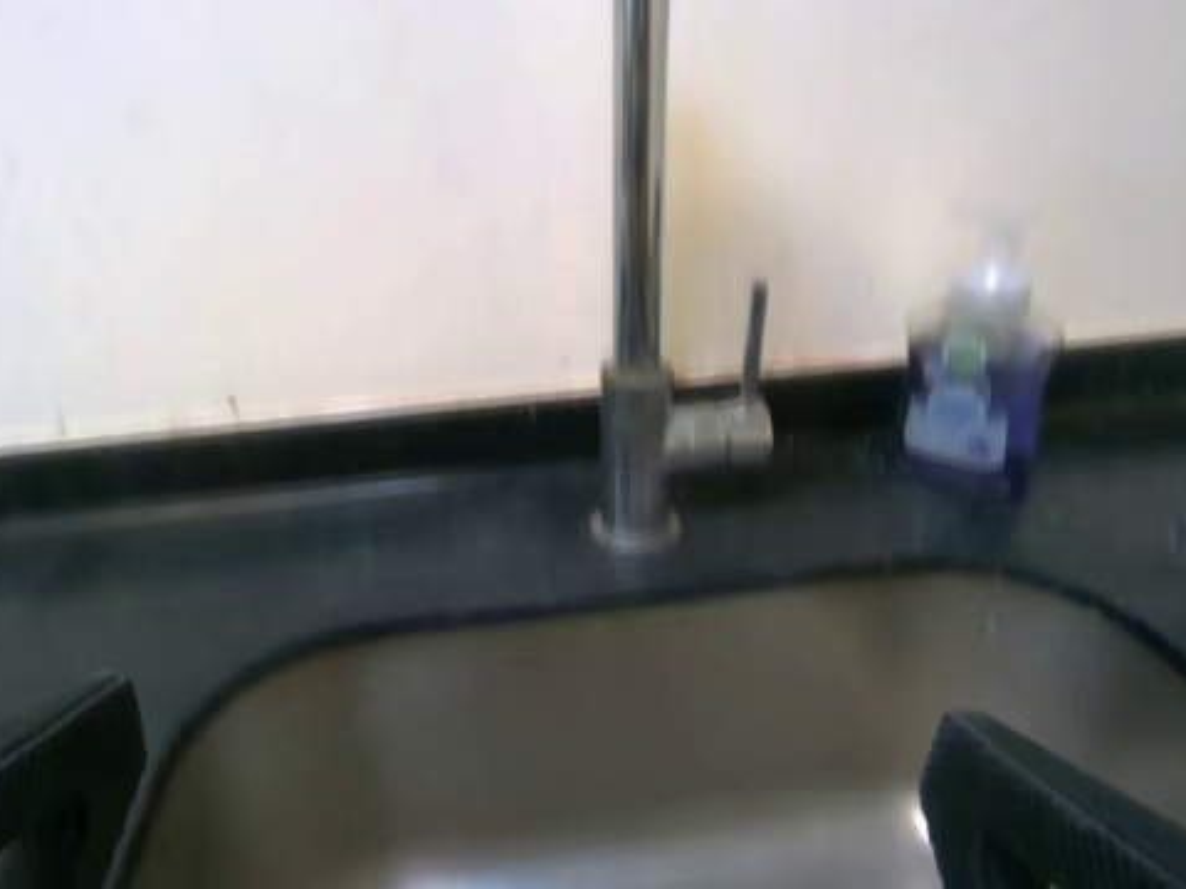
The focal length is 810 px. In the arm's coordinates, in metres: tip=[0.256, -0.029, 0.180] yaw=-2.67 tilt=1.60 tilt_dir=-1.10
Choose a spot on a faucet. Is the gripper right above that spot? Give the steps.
Faucet: at (665, 435)
Going straight down, the gripper lands: below the picture
Offset right in the picture ≈ 0.052 m
Offset up in the picture ≈ 0.305 m
Picture right, in the arm's axes = (cos(yaw), sin(yaw)) = (cos(-2.67), sin(-2.67)) = (-0.891, -0.454)
Picture up, in the arm's axes = (-sin(yaw), cos(yaw)) = (0.454, -0.891)
Move = offset right * picture right + offset up * picture up = 0.052 * (-0.891, -0.454) + 0.305 * (0.454, -0.891) = (0.092, -0.295) m
New position = tip + move = (0.256, -0.029) + (0.092, -0.295) = (0.348, -0.324) m
Distance to move = sqrt(0.092^2 + (-0.295)^2) = 0.309 m
Lined up (within 0.02 m)? 0.309 >= 0.02, so no
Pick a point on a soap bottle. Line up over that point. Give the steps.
Soap bottle: at (984, 346)
Going straight down, the gripper lands: below the picture
Offset right in the picture ≈ 0.234 m
Offset up in the picture ≈ 0.355 m
Picture right, in the arm's axes = (cos(yaw), sin(yaw)) = (cos(-2.67), sin(-2.67)) = (-0.891, -0.454)
Picture up, in the arm's axes = (-sin(yaw), cos(yaw)) = (0.454, -0.891)
Move = offset right * picture right + offset up * picture up = 0.234 * (-0.891, -0.454) + 0.355 * (0.454, -0.891) = (-0.047, -0.423) m
New position = tip + move = (0.256, -0.029) + (-0.047, -0.423) = (0.209, -0.452) m
Distance to move = sqrt((-0.047)^2 + (-0.423)^2) = 0.426 m
Already lined up (within 0.02 m)? 0.426 >= 0.02, so no
